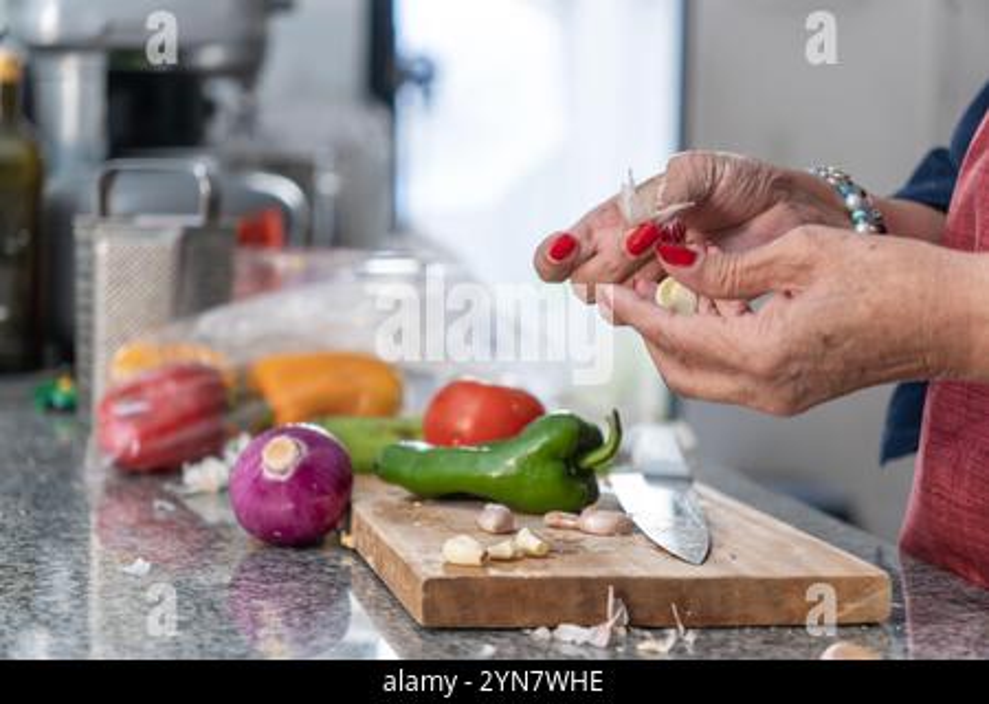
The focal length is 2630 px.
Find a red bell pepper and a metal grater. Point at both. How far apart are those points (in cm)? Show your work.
Red bell pepper: pixel (163, 419), depth: about 190.1 cm
Metal grater: pixel (143, 271), depth: about 212.7 cm
Gap in the image plane: about 12.2 cm
Depth gap = 212.7 - 190.1 = 22.6 cm
Total distance = sqrt(gap in the image plane^2 + depth gap^2) = sqrt(12.2^2 + 22.6^2) = 25.7 cm
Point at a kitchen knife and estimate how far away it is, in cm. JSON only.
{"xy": [662, 493], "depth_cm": 168.9}
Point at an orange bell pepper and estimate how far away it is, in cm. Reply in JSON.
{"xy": [326, 386], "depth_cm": 201.0}
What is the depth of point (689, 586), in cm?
145.8
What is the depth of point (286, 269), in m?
2.33
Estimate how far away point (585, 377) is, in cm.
232.4
